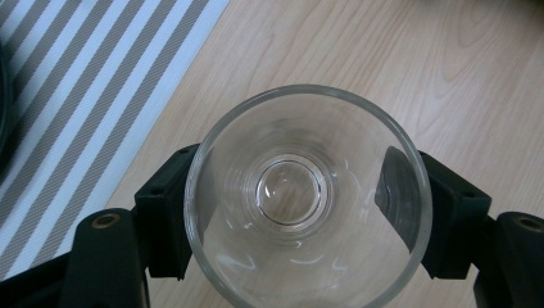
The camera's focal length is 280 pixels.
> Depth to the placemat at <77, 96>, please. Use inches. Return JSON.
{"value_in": 8.2}
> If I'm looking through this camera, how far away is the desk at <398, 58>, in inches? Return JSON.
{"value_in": 8.1}
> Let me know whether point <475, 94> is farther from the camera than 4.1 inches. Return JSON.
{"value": true}
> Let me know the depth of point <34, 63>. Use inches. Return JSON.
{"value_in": 8.4}
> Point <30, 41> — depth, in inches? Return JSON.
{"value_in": 8.5}
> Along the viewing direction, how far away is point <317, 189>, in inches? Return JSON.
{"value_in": 6.6}
